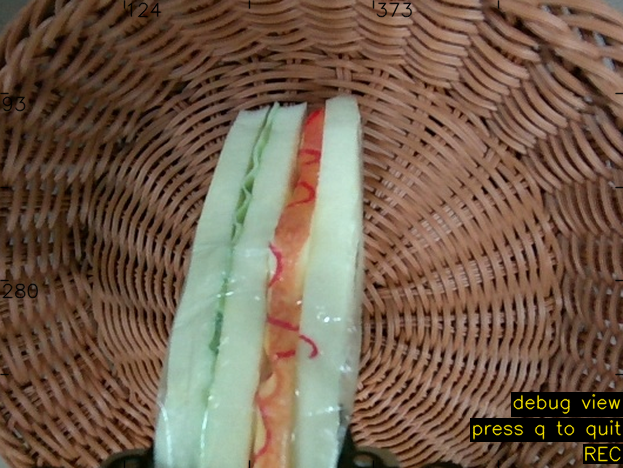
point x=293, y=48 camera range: 169 millimeters
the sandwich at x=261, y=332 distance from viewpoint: 119 millimeters
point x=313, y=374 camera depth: 114 millimeters
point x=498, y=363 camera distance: 194 millimeters
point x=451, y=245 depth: 184 millimeters
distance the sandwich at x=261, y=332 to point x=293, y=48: 106 millimeters
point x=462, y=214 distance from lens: 179 millimeters
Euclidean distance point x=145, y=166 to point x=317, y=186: 92 millimeters
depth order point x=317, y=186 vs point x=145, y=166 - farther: point x=145, y=166
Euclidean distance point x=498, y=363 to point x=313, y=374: 115 millimeters
